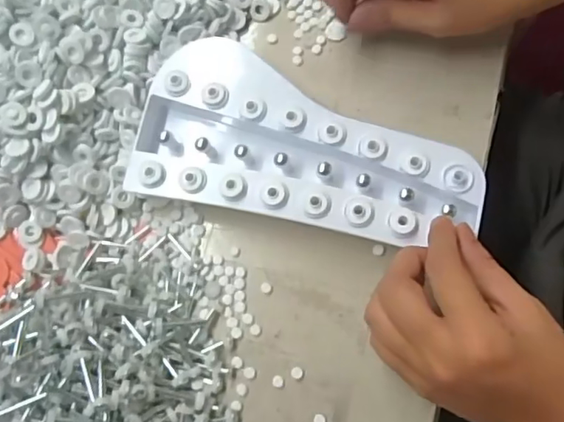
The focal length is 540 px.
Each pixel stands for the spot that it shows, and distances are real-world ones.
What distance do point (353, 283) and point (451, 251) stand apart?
0.279ft

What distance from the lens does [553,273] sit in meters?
0.416

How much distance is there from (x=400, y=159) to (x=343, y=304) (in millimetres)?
101

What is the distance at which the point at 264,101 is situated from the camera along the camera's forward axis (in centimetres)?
35.8

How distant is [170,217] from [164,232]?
1.2cm

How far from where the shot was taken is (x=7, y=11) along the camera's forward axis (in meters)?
0.359

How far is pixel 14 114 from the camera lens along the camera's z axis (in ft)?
1.132

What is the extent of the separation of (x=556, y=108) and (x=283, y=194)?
269mm

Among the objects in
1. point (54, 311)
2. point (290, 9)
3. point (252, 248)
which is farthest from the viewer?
point (290, 9)

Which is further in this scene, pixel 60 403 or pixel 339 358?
pixel 339 358

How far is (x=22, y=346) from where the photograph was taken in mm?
329

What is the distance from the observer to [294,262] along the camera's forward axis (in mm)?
368

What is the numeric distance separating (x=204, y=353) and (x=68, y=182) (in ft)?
0.479

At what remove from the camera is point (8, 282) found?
0.364 meters

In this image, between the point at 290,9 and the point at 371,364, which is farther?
the point at 290,9

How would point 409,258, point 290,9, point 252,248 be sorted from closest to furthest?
point 409,258, point 252,248, point 290,9

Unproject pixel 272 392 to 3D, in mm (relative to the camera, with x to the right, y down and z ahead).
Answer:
(-6, 117, 348)

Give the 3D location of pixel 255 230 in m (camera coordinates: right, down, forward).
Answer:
(-0.019, 0.014, 0.377)

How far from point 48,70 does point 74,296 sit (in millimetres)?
150

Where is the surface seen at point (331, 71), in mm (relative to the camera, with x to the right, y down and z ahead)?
(36, -103, 401)

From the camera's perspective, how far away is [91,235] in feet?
1.221
